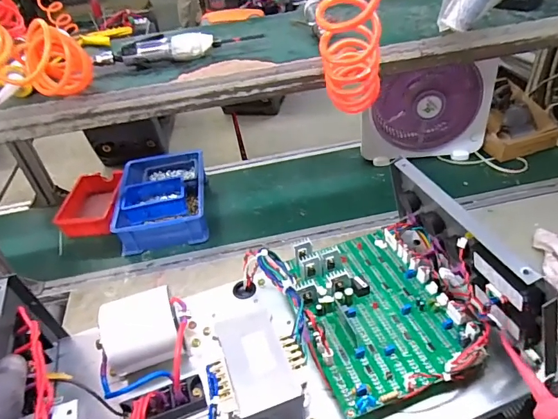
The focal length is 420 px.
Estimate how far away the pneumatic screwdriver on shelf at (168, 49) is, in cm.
76.0
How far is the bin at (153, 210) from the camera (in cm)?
105.1
